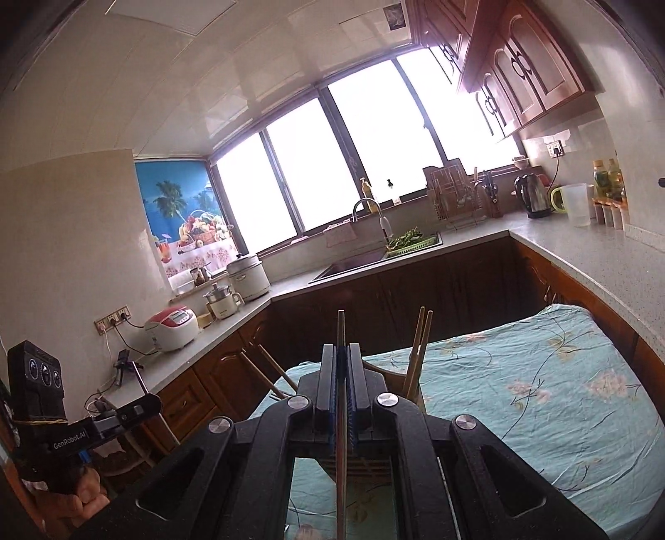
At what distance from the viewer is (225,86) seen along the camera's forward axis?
1242 millimetres

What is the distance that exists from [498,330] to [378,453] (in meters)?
0.53

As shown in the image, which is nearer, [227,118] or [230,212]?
[227,118]

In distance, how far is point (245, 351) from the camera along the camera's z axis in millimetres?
1280

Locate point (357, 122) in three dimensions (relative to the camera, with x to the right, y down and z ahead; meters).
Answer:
(0.158, -1.281, 1.720)

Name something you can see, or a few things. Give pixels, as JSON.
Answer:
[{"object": "wooden chopstick", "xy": [341, 332]}]

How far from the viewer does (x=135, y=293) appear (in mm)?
1231

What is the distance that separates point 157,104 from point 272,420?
1913 millimetres

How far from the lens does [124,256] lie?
3.923 feet

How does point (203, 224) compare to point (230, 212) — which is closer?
point (203, 224)

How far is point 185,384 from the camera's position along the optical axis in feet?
3.03

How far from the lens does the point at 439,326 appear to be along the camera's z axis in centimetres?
129.0

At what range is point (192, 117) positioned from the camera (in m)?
1.41

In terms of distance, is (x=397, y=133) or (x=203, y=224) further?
(x=203, y=224)

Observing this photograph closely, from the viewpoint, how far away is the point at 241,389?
119.4 centimetres

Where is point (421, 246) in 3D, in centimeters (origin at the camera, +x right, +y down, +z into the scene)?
(43.9, -20.2, 128.6)

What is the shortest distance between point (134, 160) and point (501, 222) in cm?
260.8

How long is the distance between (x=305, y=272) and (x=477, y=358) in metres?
1.67
